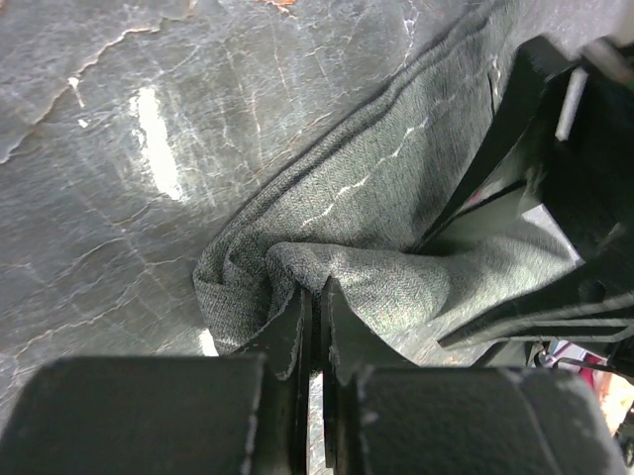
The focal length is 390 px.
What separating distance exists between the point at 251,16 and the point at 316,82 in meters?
0.032

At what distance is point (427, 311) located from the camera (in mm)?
179

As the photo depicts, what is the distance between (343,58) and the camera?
5.69 inches

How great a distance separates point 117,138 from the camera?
0.104 m

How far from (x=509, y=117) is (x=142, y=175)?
5.45 inches

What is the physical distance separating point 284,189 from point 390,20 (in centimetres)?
8.0

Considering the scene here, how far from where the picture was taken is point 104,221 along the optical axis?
0.109 m

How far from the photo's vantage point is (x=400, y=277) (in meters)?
0.169

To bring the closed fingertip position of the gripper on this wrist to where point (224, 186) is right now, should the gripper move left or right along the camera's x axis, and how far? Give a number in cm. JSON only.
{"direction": "left", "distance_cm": 3.1}

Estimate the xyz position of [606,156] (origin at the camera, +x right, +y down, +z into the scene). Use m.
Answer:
(0.104, -0.030, 0.140)

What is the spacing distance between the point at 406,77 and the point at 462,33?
0.142 ft

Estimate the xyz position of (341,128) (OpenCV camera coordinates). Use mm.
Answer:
(7, -44, 154)

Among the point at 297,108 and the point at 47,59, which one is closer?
the point at 47,59

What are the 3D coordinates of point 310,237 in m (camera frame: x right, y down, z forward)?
(-0.005, -0.001, 0.159)

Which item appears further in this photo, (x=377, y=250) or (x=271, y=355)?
(x=377, y=250)

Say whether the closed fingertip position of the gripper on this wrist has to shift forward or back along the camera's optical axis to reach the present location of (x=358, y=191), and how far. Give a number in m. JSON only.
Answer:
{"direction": "forward", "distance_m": 0.020}

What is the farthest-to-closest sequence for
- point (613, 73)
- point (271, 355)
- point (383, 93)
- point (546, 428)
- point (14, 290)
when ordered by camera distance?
point (383, 93) → point (613, 73) → point (14, 290) → point (271, 355) → point (546, 428)

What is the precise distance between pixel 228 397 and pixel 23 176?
9.3 cm

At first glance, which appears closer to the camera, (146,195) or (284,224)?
(146,195)

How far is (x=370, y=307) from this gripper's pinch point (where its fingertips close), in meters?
0.025

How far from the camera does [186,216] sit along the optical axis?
125 mm

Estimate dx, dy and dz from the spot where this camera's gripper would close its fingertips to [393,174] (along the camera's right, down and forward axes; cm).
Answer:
(3.5, -4.9, 3.2)

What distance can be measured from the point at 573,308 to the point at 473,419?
13.5 centimetres

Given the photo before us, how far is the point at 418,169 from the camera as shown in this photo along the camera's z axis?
0.635ft

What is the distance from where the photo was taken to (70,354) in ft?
0.377

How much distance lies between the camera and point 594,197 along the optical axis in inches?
6.17

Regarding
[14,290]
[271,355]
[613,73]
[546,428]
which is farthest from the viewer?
[613,73]
